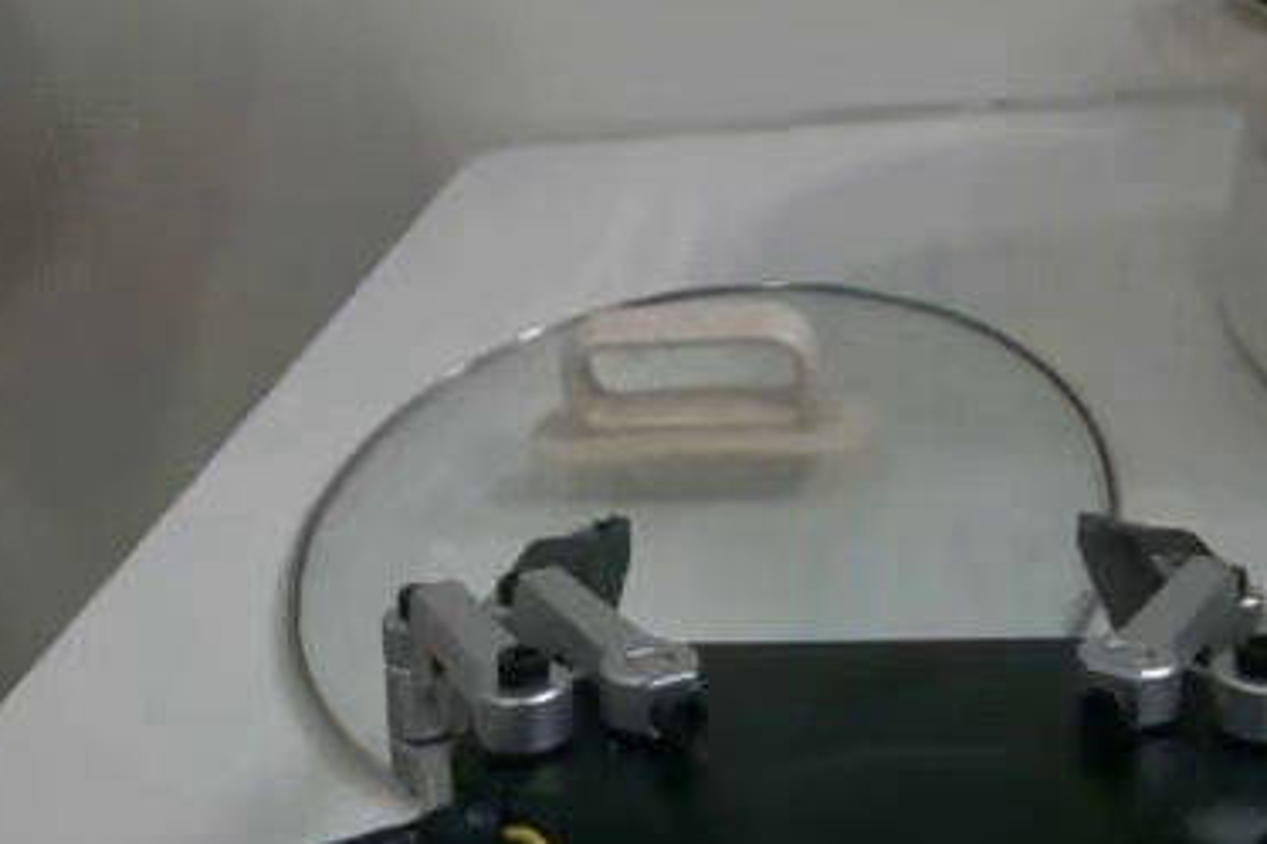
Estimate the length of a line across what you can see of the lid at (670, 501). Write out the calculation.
True size ≈ 29.0 cm
Opposite edges: (288, 575), (1093, 420)
Size in pixels = sqrt((1093 - 288)^2 + (575 - 420)^2) = 820 px
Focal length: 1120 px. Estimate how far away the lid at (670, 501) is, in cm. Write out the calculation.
Depth = focal length * true size / size in pixels = 1120 * 29.0 / 820 = 39.6 cm
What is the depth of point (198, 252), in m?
0.82
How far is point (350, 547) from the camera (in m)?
0.39
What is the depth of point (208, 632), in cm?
36.1
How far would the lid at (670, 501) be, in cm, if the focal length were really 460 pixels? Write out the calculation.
Depth = focal length * true size / size in pixels = 460 * 29.0 / 820 = 16.3 cm
